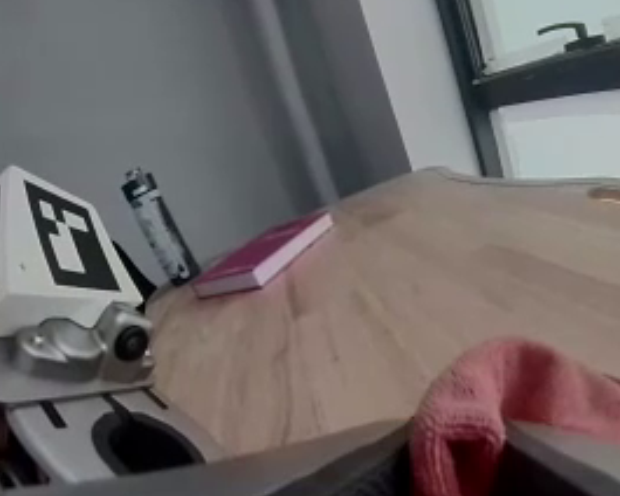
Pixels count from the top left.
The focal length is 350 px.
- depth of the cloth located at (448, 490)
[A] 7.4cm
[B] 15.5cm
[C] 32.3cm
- [A] 7.4cm
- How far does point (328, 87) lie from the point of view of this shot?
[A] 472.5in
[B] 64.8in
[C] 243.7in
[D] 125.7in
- [B] 64.8in
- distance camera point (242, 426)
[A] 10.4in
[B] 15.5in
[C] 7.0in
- [A] 10.4in
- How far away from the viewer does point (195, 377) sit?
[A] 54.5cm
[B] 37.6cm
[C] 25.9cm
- [B] 37.6cm
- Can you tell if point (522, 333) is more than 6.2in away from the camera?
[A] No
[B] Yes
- [B] Yes
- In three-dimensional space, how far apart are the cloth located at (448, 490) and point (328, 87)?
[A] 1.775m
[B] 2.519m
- [A] 1.775m
